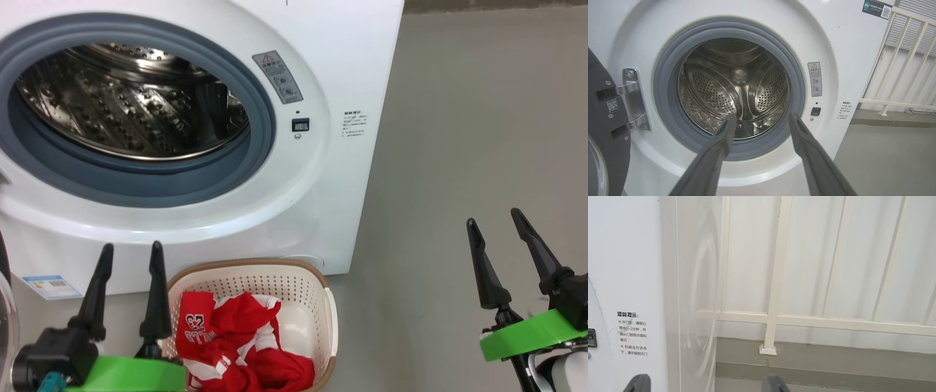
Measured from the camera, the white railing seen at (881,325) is 1166 millimetres away.
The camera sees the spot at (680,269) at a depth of 291 millimetres.
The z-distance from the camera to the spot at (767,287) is 1228 millimetres.
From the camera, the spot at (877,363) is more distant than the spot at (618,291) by 966 millimetres.
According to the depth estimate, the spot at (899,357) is 1286 millimetres from the camera.
